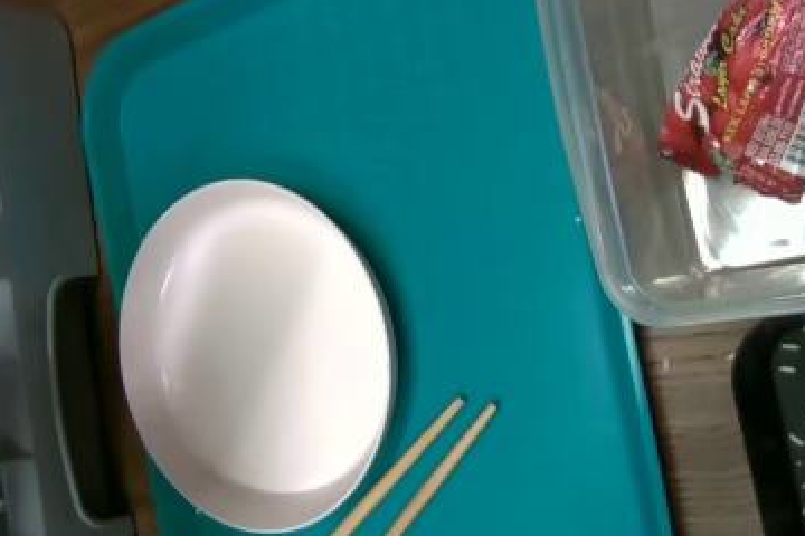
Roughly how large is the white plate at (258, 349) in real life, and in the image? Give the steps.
Physical span ≈ 18.9 cm
Opposite edges: (257, 182), (257, 530)
Span in the image = 530 − 182 = 348 px
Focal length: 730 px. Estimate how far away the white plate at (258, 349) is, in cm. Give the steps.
Depth = focal length × physical span ÷ span in the image = 730 × 18.9 ÷ 348 = 39.6 cm
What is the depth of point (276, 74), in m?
0.387
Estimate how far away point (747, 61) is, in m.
0.266
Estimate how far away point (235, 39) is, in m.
0.396
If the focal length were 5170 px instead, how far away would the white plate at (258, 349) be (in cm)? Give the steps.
Depth = focal length × physical span ÷ span in the image = 5170 × 18.9 ÷ 348 = 280.8 cm
